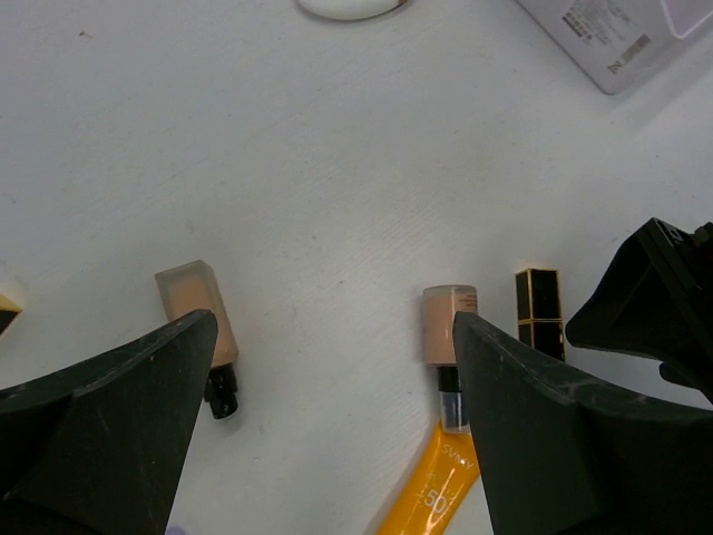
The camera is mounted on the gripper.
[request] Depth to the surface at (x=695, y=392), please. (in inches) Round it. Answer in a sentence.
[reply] The surface at (x=695, y=392) lies at roughly 13in from the camera.
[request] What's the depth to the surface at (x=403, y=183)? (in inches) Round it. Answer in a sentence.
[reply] Seen from the camera, the surface at (x=403, y=183) lies at a depth of 13in.
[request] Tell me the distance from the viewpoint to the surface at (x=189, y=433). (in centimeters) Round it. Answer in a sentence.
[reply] In camera coordinates, the surface at (x=189, y=433) has a depth of 13cm.
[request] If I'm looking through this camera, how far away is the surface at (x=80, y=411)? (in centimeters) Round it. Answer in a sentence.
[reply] In camera coordinates, the surface at (x=80, y=411) has a depth of 8cm.
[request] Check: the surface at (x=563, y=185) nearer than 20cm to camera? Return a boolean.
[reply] false
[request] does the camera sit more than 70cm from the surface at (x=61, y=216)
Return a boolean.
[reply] false
